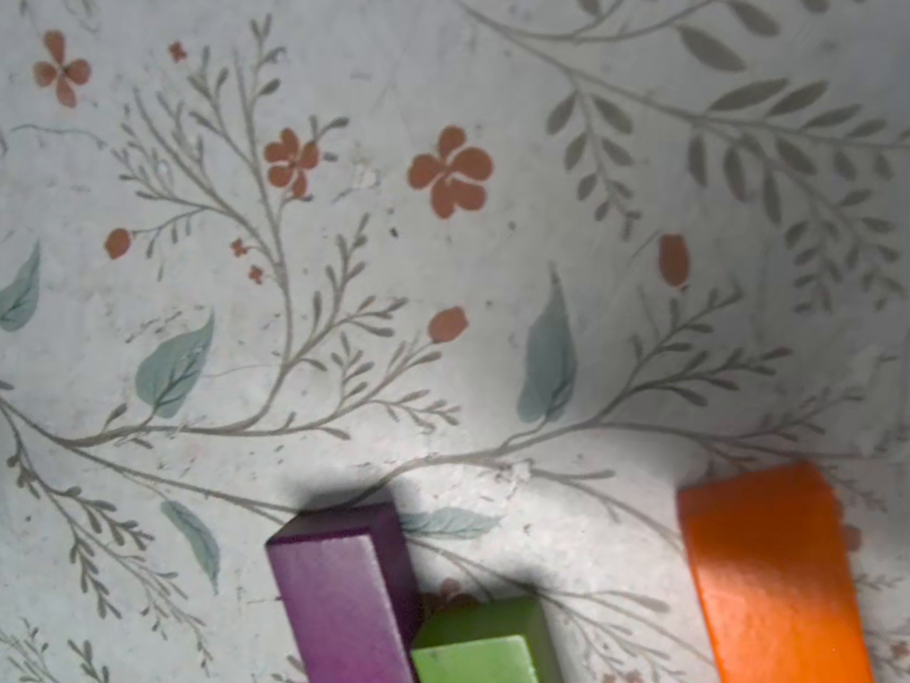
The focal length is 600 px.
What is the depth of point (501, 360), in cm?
13.2
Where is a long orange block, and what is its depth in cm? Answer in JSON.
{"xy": [761, 524], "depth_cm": 11.6}
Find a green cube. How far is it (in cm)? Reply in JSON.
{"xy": [486, 662], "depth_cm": 13.7}
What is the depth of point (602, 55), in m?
0.113
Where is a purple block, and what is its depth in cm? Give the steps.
Location: (337, 554)
Endpoints: (300, 653), (422, 620)
Apparent size = √((422 − 300)² + (653 − 620)²) = 126 px
Real size ≈ 3.0 cm
Depth = focal length × real size / apparent size = 600 × 3.0 / 126 = 14.3 cm
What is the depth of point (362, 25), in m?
0.120
